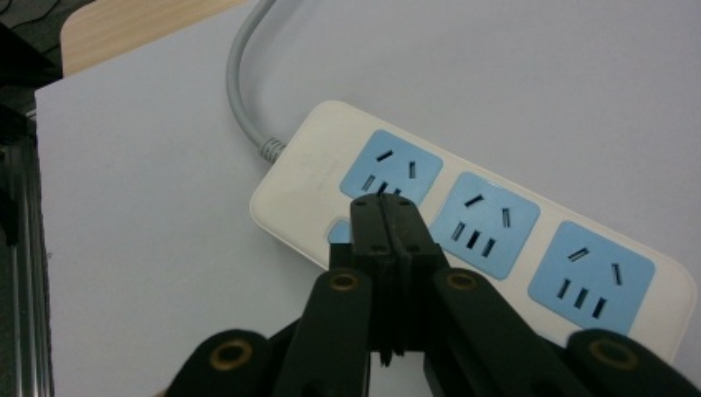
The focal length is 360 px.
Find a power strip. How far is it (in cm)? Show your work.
Location: (577, 277)
Edge pixels: (280, 159), (677, 348)
Apparent size = sqrt((677 - 280)**2 + (348 - 159)**2) = 440 px
True size ~ 16.4 cm
Distance = focal length * true size / apparent size = 360 * 16.4 / 440 = 13.4 cm
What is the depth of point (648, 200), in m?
0.163
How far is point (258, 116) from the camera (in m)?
0.211
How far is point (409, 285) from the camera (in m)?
0.079
